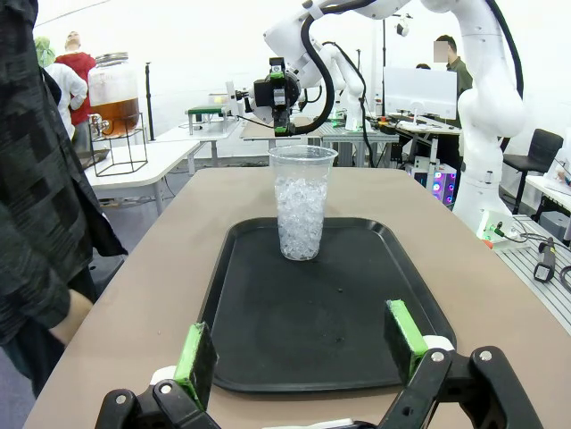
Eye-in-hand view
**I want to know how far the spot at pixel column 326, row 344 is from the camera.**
I'd estimate 312 mm.

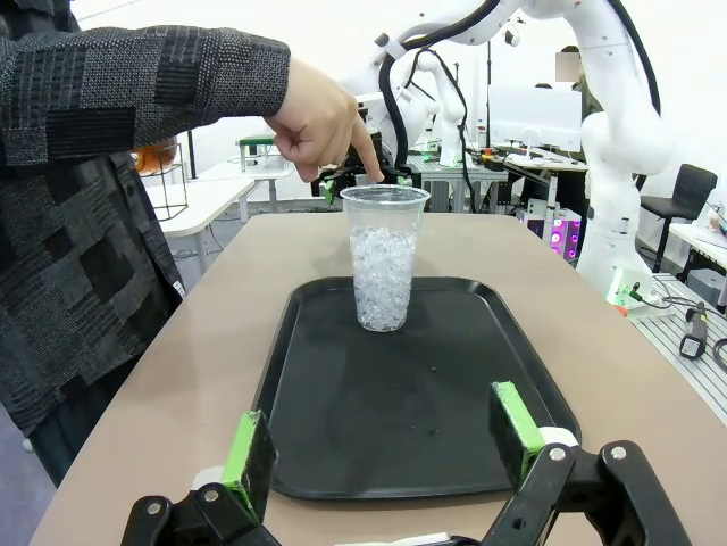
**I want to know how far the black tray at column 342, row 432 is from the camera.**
I'd estimate 318 mm.

